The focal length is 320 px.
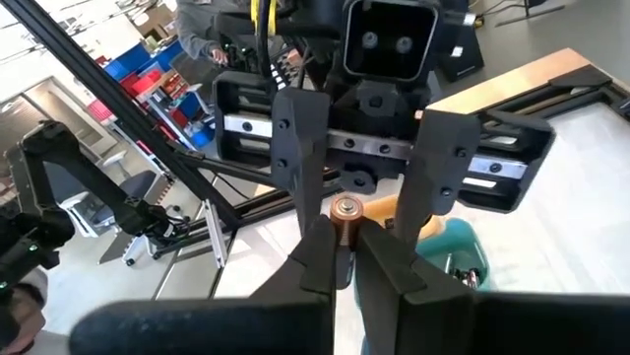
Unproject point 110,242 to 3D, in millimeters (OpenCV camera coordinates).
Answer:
(-2298, 745, 3611)

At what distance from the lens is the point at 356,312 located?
0.45m

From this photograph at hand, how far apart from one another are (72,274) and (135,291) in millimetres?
1562

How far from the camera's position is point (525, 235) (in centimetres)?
40.0

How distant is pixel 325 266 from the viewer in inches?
2.66

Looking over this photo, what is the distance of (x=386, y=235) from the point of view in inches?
3.35

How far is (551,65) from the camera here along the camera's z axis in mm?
593

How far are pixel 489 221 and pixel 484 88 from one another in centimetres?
34.4

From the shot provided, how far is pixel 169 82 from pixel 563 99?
12.134ft

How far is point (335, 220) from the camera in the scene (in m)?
0.10

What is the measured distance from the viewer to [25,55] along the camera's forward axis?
3900mm

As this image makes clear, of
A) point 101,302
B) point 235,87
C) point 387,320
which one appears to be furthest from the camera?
point 101,302

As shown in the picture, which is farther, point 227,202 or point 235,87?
point 227,202

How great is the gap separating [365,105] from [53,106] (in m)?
5.25

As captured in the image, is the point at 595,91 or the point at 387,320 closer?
the point at 387,320

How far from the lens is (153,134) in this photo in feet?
2.02

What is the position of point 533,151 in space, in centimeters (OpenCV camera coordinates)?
(11.9, -1.4, 17.0)

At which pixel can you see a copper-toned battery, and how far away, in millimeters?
(345, 211), 100 millimeters
